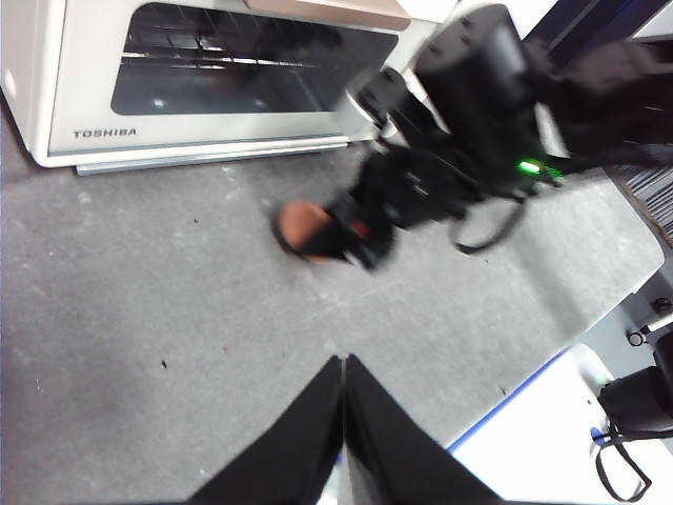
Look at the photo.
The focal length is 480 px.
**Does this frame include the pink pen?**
no

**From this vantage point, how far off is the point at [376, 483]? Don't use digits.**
seventy millimetres

